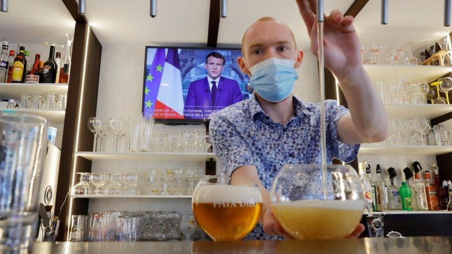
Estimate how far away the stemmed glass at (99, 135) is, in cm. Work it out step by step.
Edges: (94, 117), (96, 151)
True size: about 28.7 cm
Apparent size = sqrt((96 - 94)^2 + (151 - 117)^2) = 34 px
Focal length: about 360 px
Depth = focal length * true size / apparent size = 360 * 28.7 / 34 = 303.9 cm
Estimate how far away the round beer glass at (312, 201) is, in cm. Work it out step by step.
Edges: (271, 200), (365, 200)
True size: about 13.5 cm
Apparent size = 365 - 271 = 94 px
Depth = focal length * true size / apparent size = 360 * 13.5 / 94 = 51.7 cm
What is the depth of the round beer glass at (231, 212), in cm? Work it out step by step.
Edges: (191, 207), (262, 207)
True size: about 11.8 cm
Apparent size = 262 - 191 = 71 px
Depth = focal length * true size / apparent size = 360 * 11.8 / 71 = 59.8 cm
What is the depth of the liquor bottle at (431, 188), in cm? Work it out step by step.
Edges: (428, 170), (434, 210)
True size: about 35.1 cm
Apparent size = sqrt((434 - 428)^2 + (210 - 170)^2) = 40 px
Depth = focal length * true size / apparent size = 360 * 35.1 / 40 = 315.9 cm
